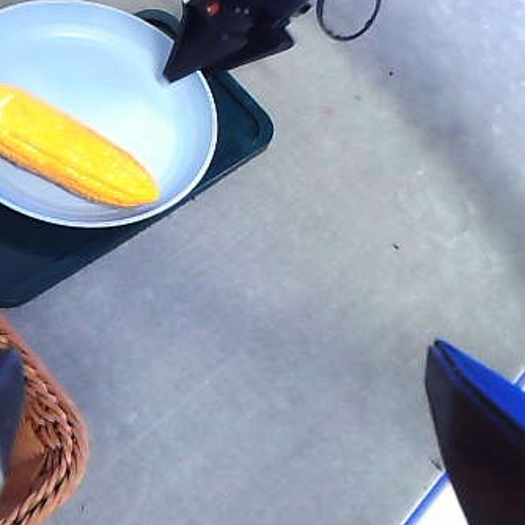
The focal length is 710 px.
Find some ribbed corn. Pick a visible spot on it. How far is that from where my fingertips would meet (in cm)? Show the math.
Where the fingertips would meet: at (232, 364), depth ≈ 12.3 cm
Ribbed corn: at (11, 121), depth ≈ 49.4 cm
Ahead = object depth − fingertip depth = 49.4 − 12.3 = 37.1 cm
Right of the fingertips ≈ -15.0 cm
Down from the fingertips ≈ -7.9 cm
Straight-line distance = √(ahead² + right² + down²) = √(37.1² + (-15.0)² + (-7.9)²) = 40.8 cm
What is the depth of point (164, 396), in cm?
45.7
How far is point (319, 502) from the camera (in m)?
0.450
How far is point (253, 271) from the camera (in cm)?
52.5
